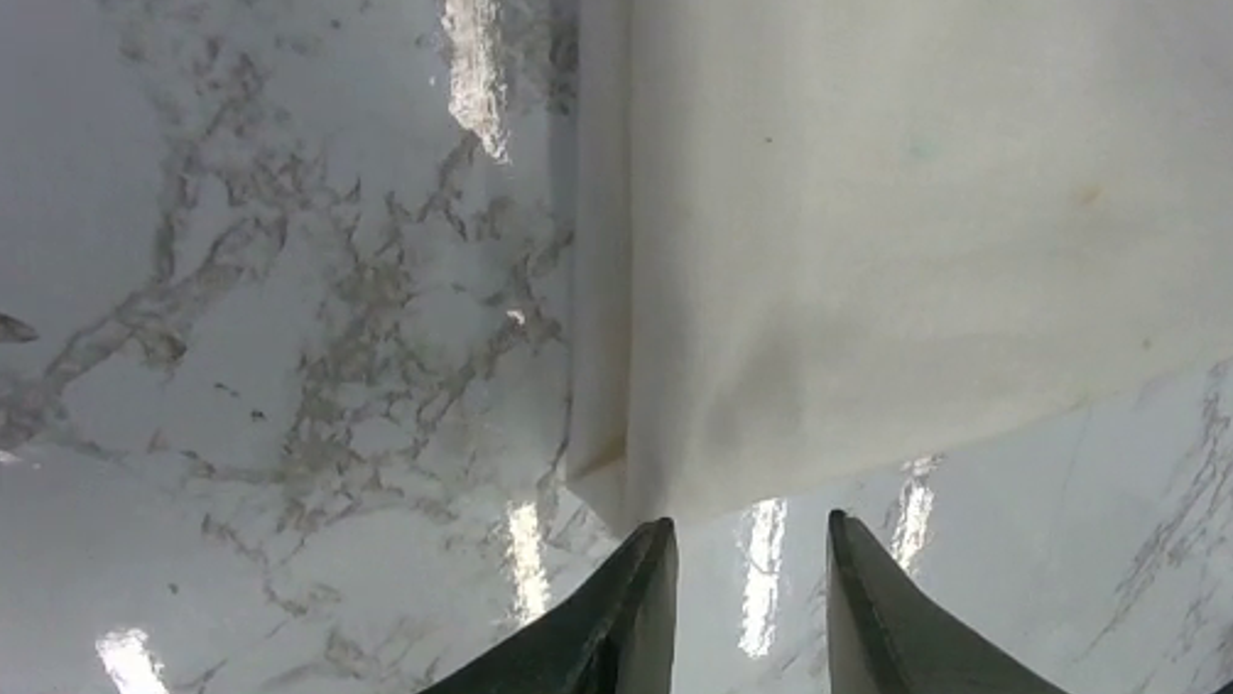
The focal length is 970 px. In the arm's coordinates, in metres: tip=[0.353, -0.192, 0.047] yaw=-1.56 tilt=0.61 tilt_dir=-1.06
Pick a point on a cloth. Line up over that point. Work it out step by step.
Cloth: pixel (984, 128)
Spot straight below the gripper: (689, 474)
Error right in the image ≈ 0.064 m
Error up in the image ≈ 0.045 m
Image right, in the arm's axes = (cos(yaw), sin(yaw)) = (cos(-1.56), sin(-1.56)) = (0.011, -1.000)
Image up, in the arm's axes = (-sin(yaw), cos(yaw)) = (1.000, 0.011)
Move = error right × image right + error up × image up = 0.064 × (0.011, -1.000) + 0.045 × (1.000, 0.011) = (0.046, -0.064) m
New position = tip + move = (0.353, -0.192) + (0.046, -0.064) = (0.399, -0.256) m
Length of the move = √(0.046² + (-0.064)²) = 0.079 m
Already lined up (within 0.02 m)? 0.079 ≥ 0.02, so no
